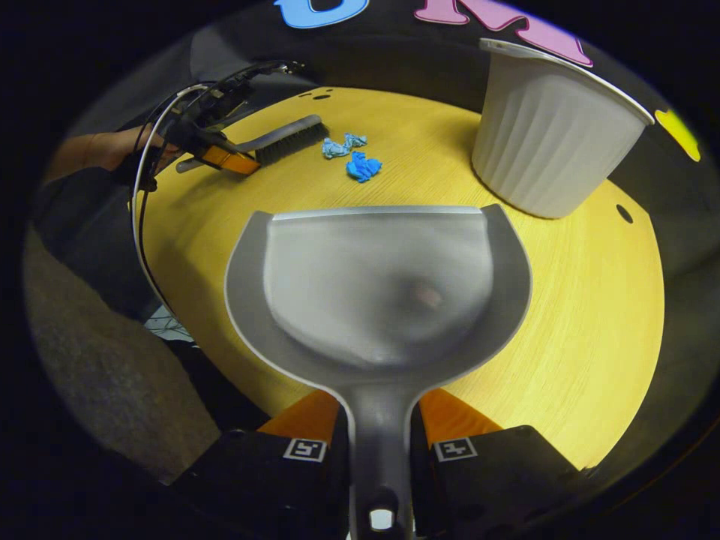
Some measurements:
The camera sees the scraps located at (x=358, y=160) at a depth of 28 cm.
Of the dustpan located at (x=378, y=289) and the broom located at (x=280, y=140), the one farther from the camera is the broom.
Given the surface at (x=493, y=419) and the desktop located at (x=569, y=315), the farther one from the lens is the desktop located at (x=569, y=315).
Between the surface at (x=371, y=102) and the surface at (x=320, y=340), the object deeper in the scene is the surface at (x=371, y=102).
In this image, the depth of the surface at (x=449, y=233) is roughly 18 cm.
